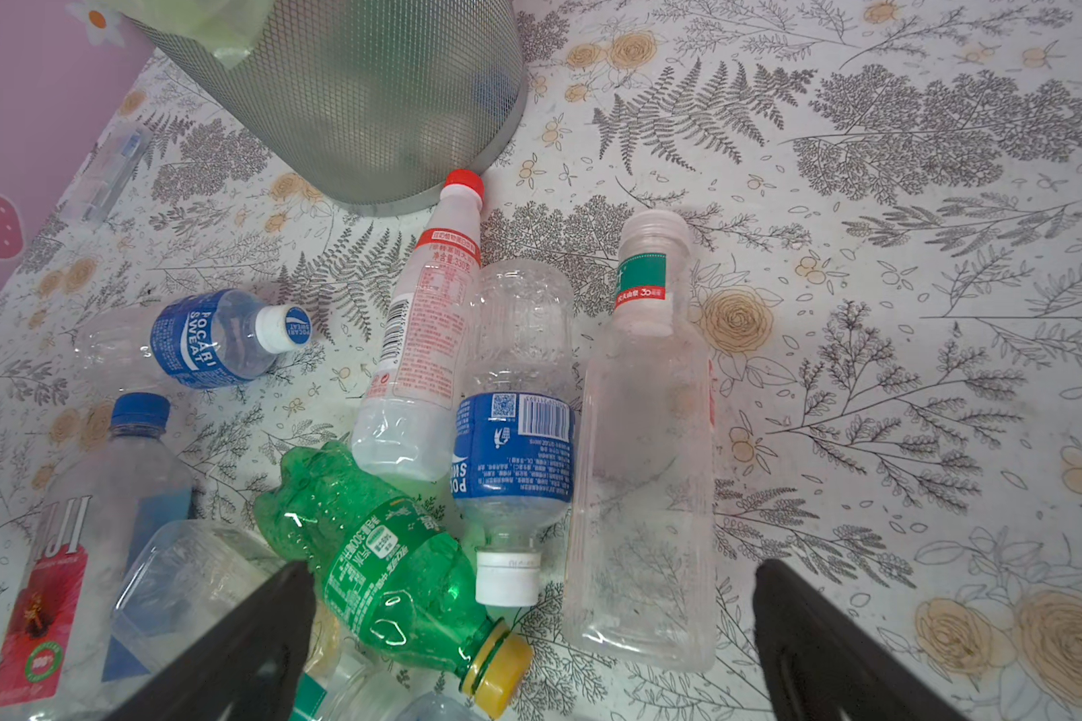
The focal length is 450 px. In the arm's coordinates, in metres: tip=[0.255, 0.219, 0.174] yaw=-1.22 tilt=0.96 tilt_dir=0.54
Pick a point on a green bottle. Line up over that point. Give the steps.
Green bottle: at (391, 569)
Going straight down, the gripper lands at: (596, 580)
Gap right in the picture ≈ -0.094 m
Gap up in the picture ≈ 0.005 m
Picture right, in the arm's axes = (cos(yaw), sin(yaw)) = (cos(-1.22), sin(-1.22)) = (0.344, -0.939)
Picture up, in the arm's axes = (-sin(yaw), cos(yaw)) = (0.939, 0.344)
Move = gap right × picture right + gap up × picture up = -0.094 × (0.344, -0.939) + 0.005 × (0.939, 0.344) = (-0.028, 0.090) m
Goal = tip + move = (0.255, 0.219) + (-0.028, 0.090) = (0.227, 0.309) m
Length of the move = √((-0.028)² + 0.090²) = 0.094 m
Lined up to begin with (within 0.02 m)? 0.094 ≥ 0.02, so no
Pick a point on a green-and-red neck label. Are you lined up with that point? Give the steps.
Green-and-red neck label: at (642, 272)
Going straight down, the gripper lands at: (596, 580)
Gap right in the picture ≈ 0.033 m
Gap up in the picture ≈ 0.137 m
Picture right, in the arm's axes = (cos(yaw), sin(yaw)) = (cos(-1.22), sin(-1.22)) = (0.344, -0.939)
Picture up, in the arm's axes = (-sin(yaw), cos(yaw)) = (0.939, 0.344)
Move = gap right × picture right + gap up × picture up = 0.033 × (0.344, -0.939) + 0.137 × (0.939, 0.344) = (0.140, 0.016) m
Goal = tip + move = (0.255, 0.219) + (0.140, 0.016) = (0.395, 0.235) m
Length of the move = √(0.140² + 0.016²) = 0.141 m
Lined up (within 0.02 m)? 0.141 ≥ 0.02, so no
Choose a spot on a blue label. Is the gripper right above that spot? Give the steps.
Blue label: at (512, 429)
Going straight down, the gripper lands at: (596, 580)
Gap right in the picture ≈ -0.036 m
Gap up in the picture ≈ 0.060 m
Picture right, in the arm's axes = (cos(yaw), sin(yaw)) = (cos(-1.22), sin(-1.22)) = (0.344, -0.939)
Picture up, in the arm's axes = (-sin(yaw), cos(yaw)) = (0.939, 0.344)
Move = gap right × picture right + gap up × picture up = -0.036 × (0.344, -0.939) + 0.060 × (0.939, 0.344) = (0.044, 0.054) m
Goal = tip + move = (0.255, 0.219) + (0.044, 0.054) = (0.299, 0.273) m
Length of the move = √(0.044² + 0.054²) = 0.070 m
Lined up (within 0.02 m)? 0.070 ≥ 0.02, so no
